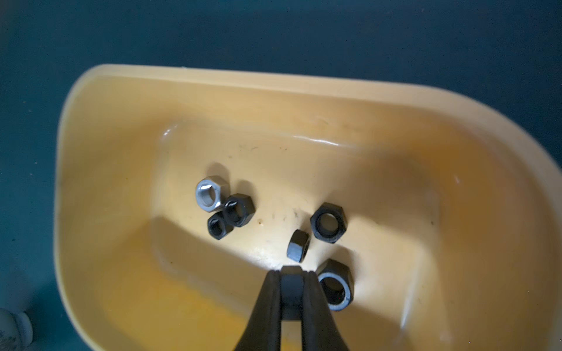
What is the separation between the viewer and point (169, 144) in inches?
6.92

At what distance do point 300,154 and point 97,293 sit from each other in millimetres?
174

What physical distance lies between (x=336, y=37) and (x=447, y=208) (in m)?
0.120

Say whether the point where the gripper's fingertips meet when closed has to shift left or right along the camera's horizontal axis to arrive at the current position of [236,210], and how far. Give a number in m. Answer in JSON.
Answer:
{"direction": "left", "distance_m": 0.039}

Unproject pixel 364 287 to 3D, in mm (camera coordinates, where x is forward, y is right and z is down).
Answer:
(126, 49, 69)

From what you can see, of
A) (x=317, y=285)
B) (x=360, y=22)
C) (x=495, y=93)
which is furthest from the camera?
(x=360, y=22)

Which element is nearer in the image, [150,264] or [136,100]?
[136,100]

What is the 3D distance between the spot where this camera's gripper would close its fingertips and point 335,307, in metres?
0.047

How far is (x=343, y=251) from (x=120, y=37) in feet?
0.962

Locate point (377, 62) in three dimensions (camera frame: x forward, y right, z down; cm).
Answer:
(12.4, 5.7, -6.4)

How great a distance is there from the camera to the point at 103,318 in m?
0.134

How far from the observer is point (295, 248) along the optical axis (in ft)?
0.418

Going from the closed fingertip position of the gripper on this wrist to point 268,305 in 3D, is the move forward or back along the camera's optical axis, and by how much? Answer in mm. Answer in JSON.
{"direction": "back", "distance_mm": 26}

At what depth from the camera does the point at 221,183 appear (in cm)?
15.5

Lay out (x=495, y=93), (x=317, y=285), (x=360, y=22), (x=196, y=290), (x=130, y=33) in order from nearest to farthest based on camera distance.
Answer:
(x=317, y=285) < (x=495, y=93) < (x=360, y=22) < (x=196, y=290) < (x=130, y=33)

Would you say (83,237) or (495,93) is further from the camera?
(83,237)

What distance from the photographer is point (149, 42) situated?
0.637 feet

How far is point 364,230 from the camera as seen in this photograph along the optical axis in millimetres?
126

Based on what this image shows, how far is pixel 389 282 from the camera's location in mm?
121

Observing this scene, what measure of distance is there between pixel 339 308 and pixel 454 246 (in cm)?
7.0

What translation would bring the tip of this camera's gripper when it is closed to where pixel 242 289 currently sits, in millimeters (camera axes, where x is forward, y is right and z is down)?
(61, -36, 36)

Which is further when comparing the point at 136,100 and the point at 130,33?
the point at 130,33

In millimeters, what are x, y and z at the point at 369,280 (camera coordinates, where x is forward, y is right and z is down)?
(125, 52, 64)

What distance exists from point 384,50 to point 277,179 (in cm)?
10.4

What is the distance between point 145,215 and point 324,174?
0.166 meters

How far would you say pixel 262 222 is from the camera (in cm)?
15.1

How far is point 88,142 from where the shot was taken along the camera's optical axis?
0.137m
